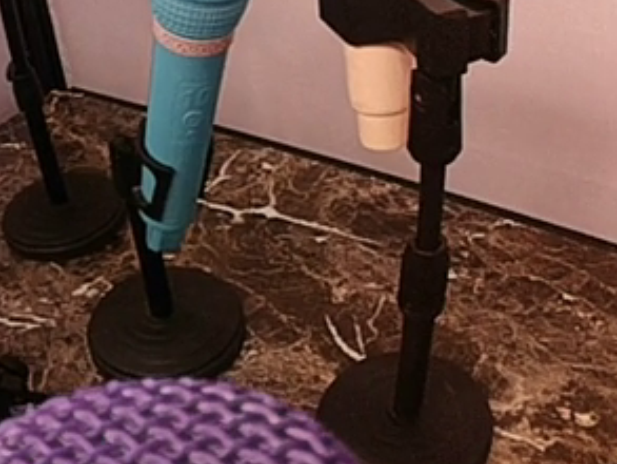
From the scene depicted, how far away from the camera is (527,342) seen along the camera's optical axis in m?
0.488

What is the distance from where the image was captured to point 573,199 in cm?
58.6

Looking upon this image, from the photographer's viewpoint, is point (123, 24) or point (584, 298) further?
point (123, 24)

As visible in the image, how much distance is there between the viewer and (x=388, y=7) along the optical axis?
27.6 cm

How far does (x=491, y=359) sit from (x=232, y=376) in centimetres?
17.5

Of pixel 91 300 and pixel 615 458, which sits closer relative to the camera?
pixel 615 458

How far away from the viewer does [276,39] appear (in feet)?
2.129

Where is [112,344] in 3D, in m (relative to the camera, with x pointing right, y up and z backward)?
(-0.132, -0.078, -0.476)

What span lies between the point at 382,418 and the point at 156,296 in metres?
0.170

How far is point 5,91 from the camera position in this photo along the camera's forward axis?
2.640 feet

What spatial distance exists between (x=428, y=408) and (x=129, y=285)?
0.769 feet

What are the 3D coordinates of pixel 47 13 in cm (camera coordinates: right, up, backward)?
(-30.7, 26.1, -79.3)

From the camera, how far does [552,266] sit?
54.5 cm

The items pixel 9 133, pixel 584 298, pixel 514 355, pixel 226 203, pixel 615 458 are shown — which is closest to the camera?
pixel 615 458

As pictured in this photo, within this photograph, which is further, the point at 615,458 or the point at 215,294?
the point at 215,294

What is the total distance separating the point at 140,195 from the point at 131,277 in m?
0.157

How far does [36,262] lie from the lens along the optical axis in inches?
22.36

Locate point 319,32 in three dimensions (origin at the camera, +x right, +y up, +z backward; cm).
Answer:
(1.2, 17.5, -62.2)

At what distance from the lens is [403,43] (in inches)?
11.17

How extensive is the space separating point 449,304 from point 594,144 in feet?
0.581

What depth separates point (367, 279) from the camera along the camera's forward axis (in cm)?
54.4

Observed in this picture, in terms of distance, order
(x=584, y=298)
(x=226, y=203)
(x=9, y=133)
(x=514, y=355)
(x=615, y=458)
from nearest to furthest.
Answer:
(x=615, y=458)
(x=514, y=355)
(x=584, y=298)
(x=226, y=203)
(x=9, y=133)

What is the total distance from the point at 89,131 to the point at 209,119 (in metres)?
0.441
